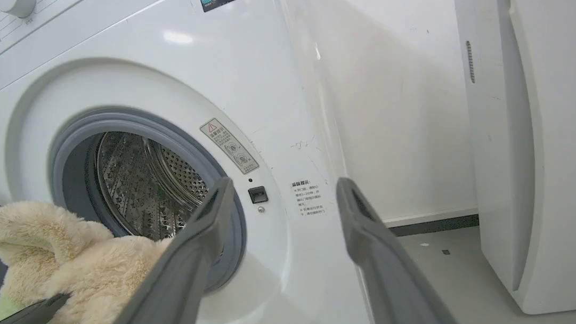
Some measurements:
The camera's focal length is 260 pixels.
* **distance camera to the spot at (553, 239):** 441 mm.
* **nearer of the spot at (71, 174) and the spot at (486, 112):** The spot at (71, 174).
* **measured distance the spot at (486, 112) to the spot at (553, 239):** 249 mm.
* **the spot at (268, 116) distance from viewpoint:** 285 mm.
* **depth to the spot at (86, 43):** 292 mm.
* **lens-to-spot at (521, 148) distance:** 439 mm.
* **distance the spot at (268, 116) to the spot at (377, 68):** 560 mm.
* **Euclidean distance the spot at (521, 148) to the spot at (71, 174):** 758 mm.
